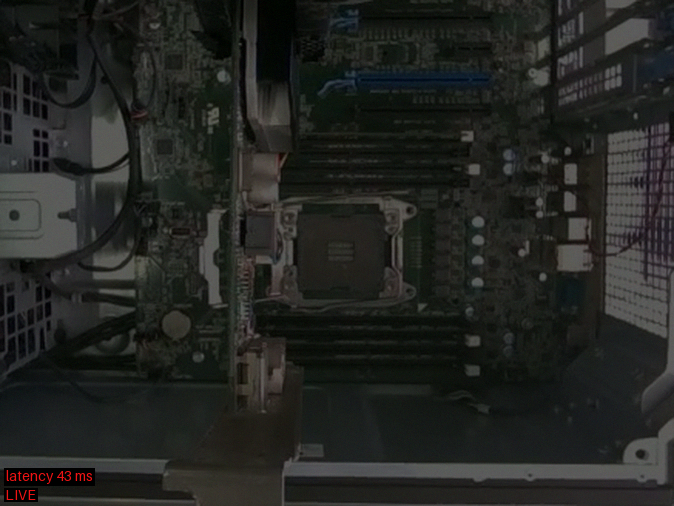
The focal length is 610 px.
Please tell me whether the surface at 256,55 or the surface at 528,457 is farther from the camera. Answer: The surface at 528,457 is more distant.
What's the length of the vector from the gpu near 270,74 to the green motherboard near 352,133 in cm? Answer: It's about 28.1 cm.
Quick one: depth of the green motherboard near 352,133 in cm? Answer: Estimated at 41.2 cm.
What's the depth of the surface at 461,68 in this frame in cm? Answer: The camera is 41.1 cm from the surface at 461,68.
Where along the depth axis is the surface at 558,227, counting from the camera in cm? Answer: Maybe 41.2 cm.
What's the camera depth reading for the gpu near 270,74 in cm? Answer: The camera is 13.5 cm from the gpu near 270,74.
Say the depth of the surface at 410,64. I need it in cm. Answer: It's 41.0 cm away.
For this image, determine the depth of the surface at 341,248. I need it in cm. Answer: That's 41.8 cm.
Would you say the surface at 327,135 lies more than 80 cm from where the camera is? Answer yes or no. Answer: no
